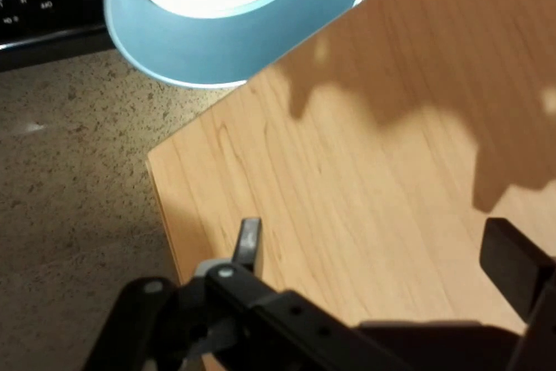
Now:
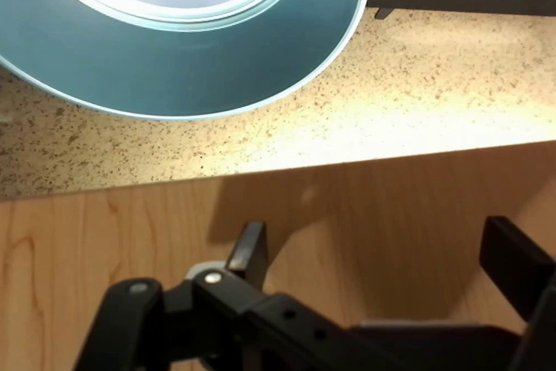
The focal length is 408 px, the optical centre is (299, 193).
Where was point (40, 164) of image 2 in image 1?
[149, 137]
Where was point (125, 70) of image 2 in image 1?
[208, 53]
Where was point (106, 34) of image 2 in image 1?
[189, 29]
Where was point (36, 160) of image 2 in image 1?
[145, 135]
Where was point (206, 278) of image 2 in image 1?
on the gripper
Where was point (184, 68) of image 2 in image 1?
[244, 43]
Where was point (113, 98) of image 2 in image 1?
[210, 74]
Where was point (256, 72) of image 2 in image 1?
[296, 34]
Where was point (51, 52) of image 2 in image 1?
[166, 49]
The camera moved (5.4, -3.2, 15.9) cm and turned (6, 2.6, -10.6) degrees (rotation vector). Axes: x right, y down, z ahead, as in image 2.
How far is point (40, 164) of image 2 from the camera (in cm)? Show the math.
Match in image 1: (149, 137)
Lens distortion: small
Corrected for the turn = (149, 137) rotated by (-6, -2.6, 10.6) degrees = (139, 151)
Shift in x = 139 - 40 = 99 px
Pixels from centre = 139 - 299 = -160 px
Depth = (focal length * move right - pixels from centre * move ahead) / shift = (408 * 5.4 - (-160) * 15.9) / 99 = (2203.2 - (-2544)) / 99 = 4747.2 / 99 = 48.0 cm
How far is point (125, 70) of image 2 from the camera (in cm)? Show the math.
Match in image 1: (208, 53)
Lens distortion: small
Corrected for the turn = (208, 53) rotated by (-6, -2.6, 10.6) degrees = (215, 82)
Shift in x = 215 - 125 = 90 px
Pixels from centre = 215 - 299 = -84 px
Depth = (focal length * move right - pixels from centre * move ahead) / shift = (408 * 5.4 - (-84) * 15.9) / 90 = (2203.2 - (-1335.6)) / 90 = 3538.8 / 90 = 39.3 cm
